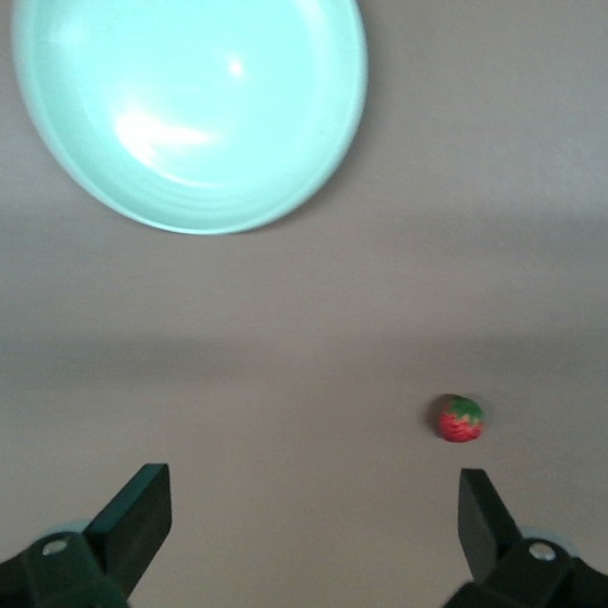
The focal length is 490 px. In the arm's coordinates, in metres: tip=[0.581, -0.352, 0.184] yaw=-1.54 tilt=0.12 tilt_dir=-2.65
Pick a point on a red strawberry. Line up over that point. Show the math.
Red strawberry: pixel (459, 423)
Spot straight below the gripper: (317, 343)
Error right in the image ≈ 0.100 m
Error up in the image ≈ -0.057 m
Image right, in the arm's axes = (cos(yaw), sin(yaw)) = (cos(-1.54), sin(-1.54)) = (0.031, -1.000)
Image up, in the arm's axes = (-sin(yaw), cos(yaw)) = (1.000, 0.031)
Move = error right · image right + error up · image up = 0.100 · (0.031, -1.000) + (-0.057) · (1.000, 0.031) = (-0.054, -0.102) m
Goal = tip + move = (0.581, -0.352) + (-0.054, -0.102) = (0.527, -0.454) m
Length of the move = √((-0.054)² + (-0.102)²) = 0.115 m
Lined up to begin with (within 0.02 m)? 0.115 ≥ 0.02, so no
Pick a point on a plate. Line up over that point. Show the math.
Plate: pixel (203, 117)
Spot straight below the gripper: (317, 343)
Error right in the image ≈ -0.067 m
Error up in the image ≈ 0.154 m
Image right, in the arm's axes = (cos(yaw), sin(yaw)) = (cos(-1.54), sin(-1.54)) = (0.031, -1.000)
Image up, in the arm's axes = (-sin(yaw), cos(yaw)) = (1.000, 0.031)
Move = error right · image right + error up · image up = -0.067 · (0.031, -1.000) + 0.154 · (1.000, 0.031) = (0.152, 0.072) m
Goal = tip + move = (0.581, -0.352) + (0.152, 0.072) = (0.733, -0.280) m
Length of the move = √(0.152² + 0.072²) = 0.168 m
Lined up to begin with (within 0.02 m)? 0.168 ≥ 0.02, so no
